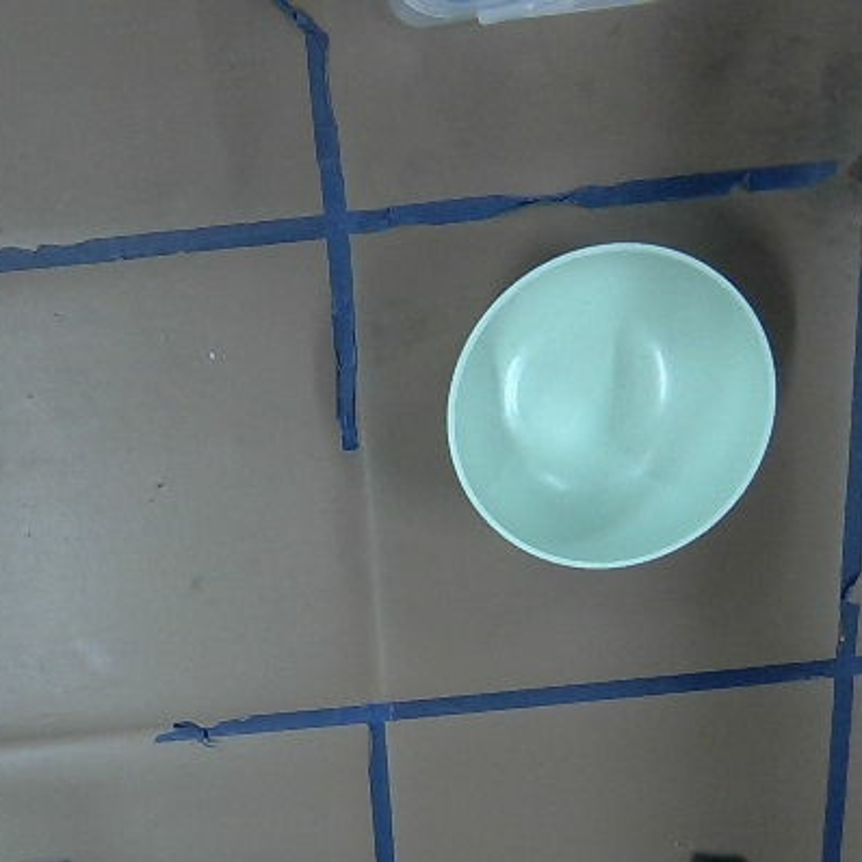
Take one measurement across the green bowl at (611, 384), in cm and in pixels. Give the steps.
Physical span ≈ 13.3 cm
Edge pixels: (449, 406), (774, 406)
Apparent span = 774 - 449 = 325 px
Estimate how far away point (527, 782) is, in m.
0.521
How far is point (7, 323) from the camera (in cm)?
45.0
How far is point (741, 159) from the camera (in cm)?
43.5
